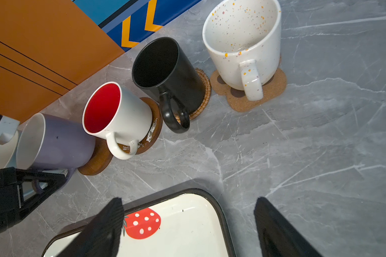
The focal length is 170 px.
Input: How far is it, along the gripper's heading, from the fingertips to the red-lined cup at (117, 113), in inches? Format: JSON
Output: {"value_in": 6.1}
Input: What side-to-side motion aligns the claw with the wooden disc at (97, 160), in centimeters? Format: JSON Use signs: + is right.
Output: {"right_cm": -18.7}
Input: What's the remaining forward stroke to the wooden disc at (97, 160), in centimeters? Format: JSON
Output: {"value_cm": 20.3}
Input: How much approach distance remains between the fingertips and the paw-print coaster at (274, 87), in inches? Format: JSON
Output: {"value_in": 6.8}
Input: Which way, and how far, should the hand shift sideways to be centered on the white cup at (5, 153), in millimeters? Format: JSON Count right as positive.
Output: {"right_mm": -364}
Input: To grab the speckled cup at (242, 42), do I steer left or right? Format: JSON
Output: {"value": "right"}
